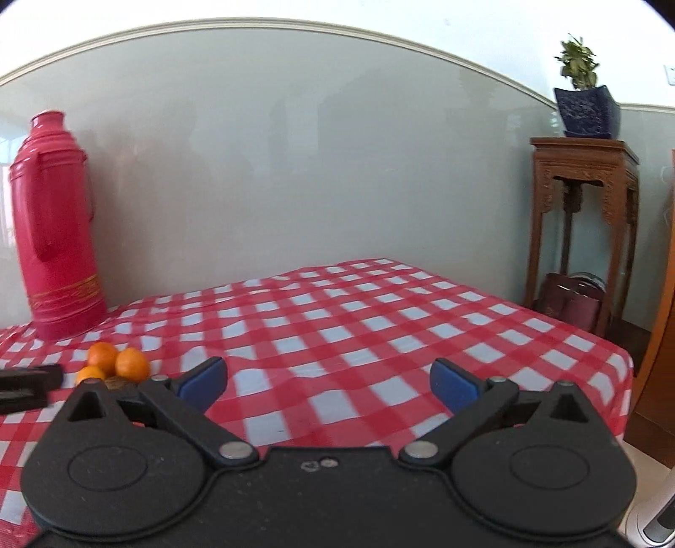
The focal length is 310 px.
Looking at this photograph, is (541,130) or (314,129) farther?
(541,130)

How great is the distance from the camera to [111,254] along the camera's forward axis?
0.48 meters

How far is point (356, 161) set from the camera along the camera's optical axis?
2.055 ft

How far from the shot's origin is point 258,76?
503mm

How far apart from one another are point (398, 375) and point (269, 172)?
17.88 inches

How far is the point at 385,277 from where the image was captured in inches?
21.67

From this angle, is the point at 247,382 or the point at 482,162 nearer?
the point at 247,382

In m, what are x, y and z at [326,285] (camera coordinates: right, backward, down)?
(-0.006, -0.528, -0.001)

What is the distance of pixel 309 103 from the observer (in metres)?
0.56

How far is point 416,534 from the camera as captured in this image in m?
0.04

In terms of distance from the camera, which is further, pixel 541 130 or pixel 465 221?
pixel 541 130

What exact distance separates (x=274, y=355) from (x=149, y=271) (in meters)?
0.35

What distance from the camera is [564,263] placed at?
92.2cm

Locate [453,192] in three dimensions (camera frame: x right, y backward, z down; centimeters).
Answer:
(31.9, -74.6, -24.2)

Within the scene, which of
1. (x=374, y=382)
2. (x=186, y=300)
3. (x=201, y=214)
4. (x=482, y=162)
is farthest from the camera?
(x=482, y=162)

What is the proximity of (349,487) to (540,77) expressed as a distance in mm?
1411

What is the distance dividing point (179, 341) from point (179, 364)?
0.169ft

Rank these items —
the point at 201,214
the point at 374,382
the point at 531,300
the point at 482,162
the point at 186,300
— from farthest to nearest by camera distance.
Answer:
the point at 531,300
the point at 482,162
the point at 201,214
the point at 186,300
the point at 374,382

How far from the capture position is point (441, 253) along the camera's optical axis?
774 mm

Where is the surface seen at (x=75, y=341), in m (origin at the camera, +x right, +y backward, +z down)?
(-0.373, -0.344, 0.081)

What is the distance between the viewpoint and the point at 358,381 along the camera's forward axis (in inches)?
10.43

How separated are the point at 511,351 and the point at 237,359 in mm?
281

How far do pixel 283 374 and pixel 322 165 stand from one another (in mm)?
461
